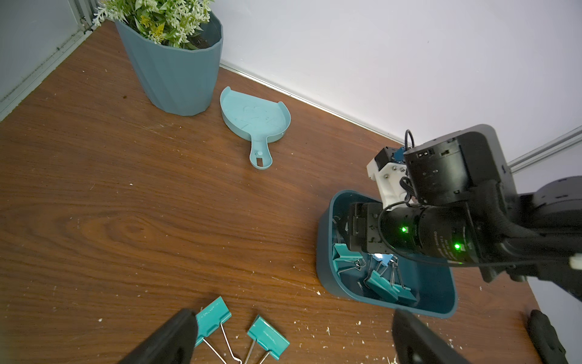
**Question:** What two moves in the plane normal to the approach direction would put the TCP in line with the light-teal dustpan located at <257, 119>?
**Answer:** 7.0 cm to the left / 2.5 cm up

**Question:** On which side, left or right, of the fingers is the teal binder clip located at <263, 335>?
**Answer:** left

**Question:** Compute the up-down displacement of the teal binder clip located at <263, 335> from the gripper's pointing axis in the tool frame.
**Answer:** 18.2 cm down

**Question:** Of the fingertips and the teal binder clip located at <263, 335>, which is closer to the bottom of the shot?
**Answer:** the teal binder clip located at <263, 335>

